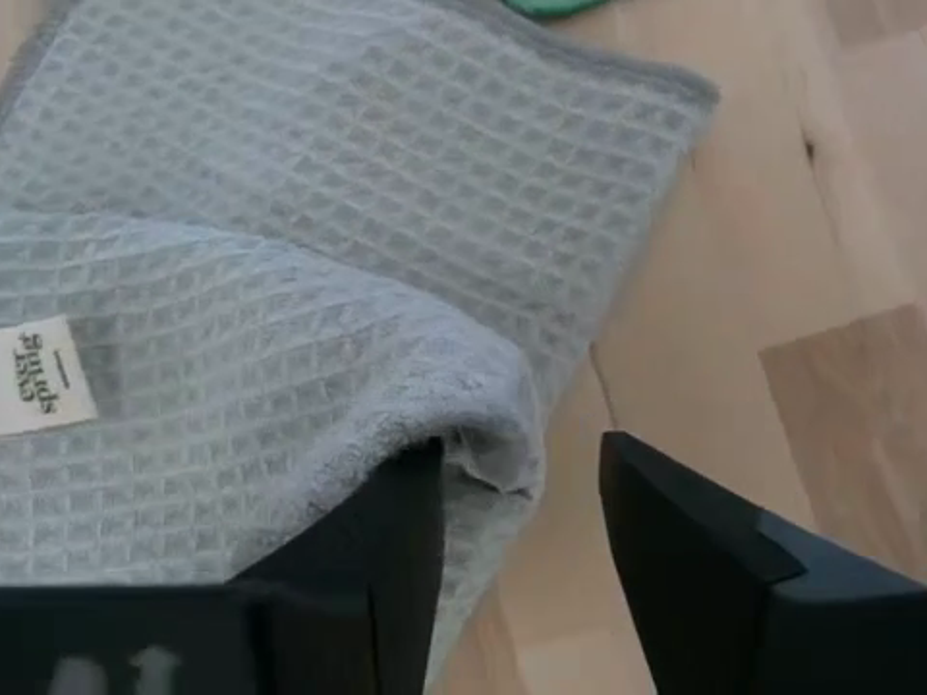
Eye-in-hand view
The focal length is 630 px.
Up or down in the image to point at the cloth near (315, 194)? up
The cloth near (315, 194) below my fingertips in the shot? no
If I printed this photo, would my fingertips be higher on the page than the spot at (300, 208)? no
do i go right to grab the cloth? no
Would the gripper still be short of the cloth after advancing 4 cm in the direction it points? yes
